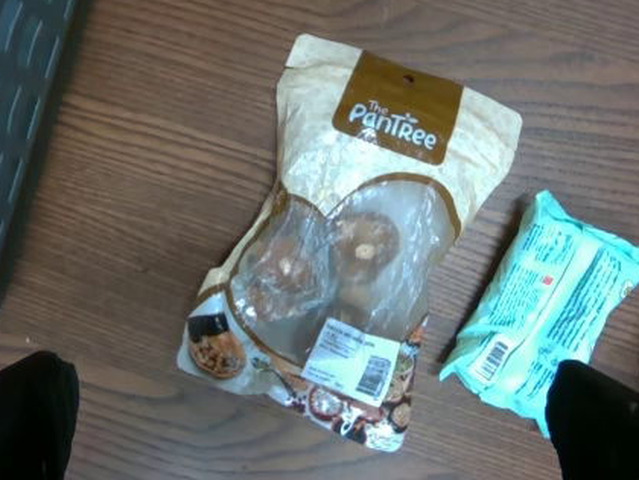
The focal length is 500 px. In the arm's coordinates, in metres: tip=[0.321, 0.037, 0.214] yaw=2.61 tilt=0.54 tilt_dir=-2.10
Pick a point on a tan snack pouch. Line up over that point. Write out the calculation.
Tan snack pouch: pixel (303, 329)
Going straight down, the gripper lands at: (306, 293)
Error right in the image ≈ -0.001 m
Error up in the image ≈ -0.022 m
Image right, in the arm's axes = (cos(yaw), sin(yaw)) = (cos(2.61), sin(2.61)) = (-0.862, 0.507)
Image up, in the arm's axes = (-sin(yaw), cos(yaw)) = (-0.507, -0.862)
Move = error right * image right + error up * image up = -0.001 * (-0.862, 0.507) + (-0.022) * (-0.507, -0.862) = (0.012, 0.018) m
Goal = tip + move = (0.321, 0.037) + (0.012, 0.018) = (0.333, 0.055) m
Length of the move = sqrt(0.012^2 + 0.018^2) = 0.022 m
Lined up to begin with (within 0.02 m)? 0.022 >= 0.02, so no
